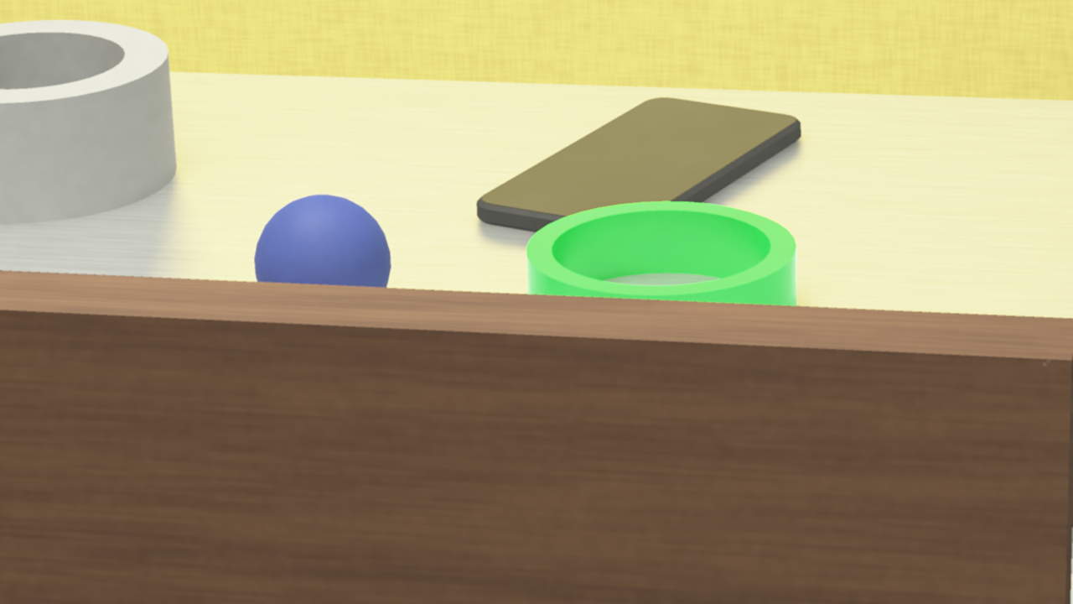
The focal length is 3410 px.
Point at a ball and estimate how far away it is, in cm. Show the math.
Location: (323, 245)
Endpoints: (260, 236), (386, 242)
Size in pixels = sqrt((386 - 260)^2 + (242 - 236)^2) = 126 px
Real size: about 4.3 cm
Depth = focal length * real size / size in pixels = 3410 * 4.3 / 126 = 116.4 cm
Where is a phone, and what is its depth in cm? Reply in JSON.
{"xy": [642, 162], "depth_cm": 131.3}
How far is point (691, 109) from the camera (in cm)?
137.3
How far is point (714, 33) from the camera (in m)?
1.677
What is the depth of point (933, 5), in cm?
164.9
